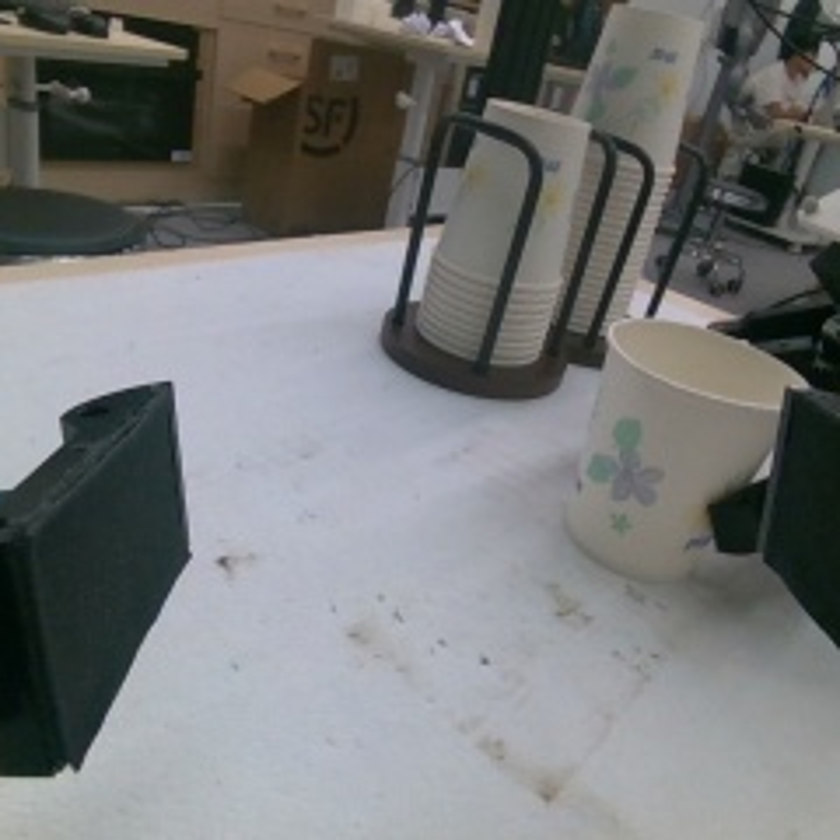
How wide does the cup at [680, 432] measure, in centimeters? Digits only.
5.4
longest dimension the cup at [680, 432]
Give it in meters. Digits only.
0.098
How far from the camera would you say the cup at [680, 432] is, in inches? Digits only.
9.8
